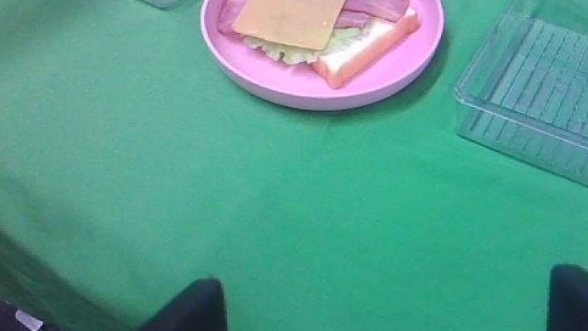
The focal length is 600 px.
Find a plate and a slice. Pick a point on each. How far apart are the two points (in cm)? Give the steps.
Plate: pixel (297, 87), depth ≈ 48.6 cm
Slice: pixel (339, 65), depth ≈ 48.1 cm
Gap in the image plane ≈ 3.8 cm
Depth gap = 48.6 - 48.1 = 0.5 cm
Straight-line distance = √(gap in the image plane² + depth gap²) = √(3.8² + 0.5²) = 3.8 cm
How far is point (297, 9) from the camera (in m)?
0.51
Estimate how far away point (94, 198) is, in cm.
41.9
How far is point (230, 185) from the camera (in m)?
0.43
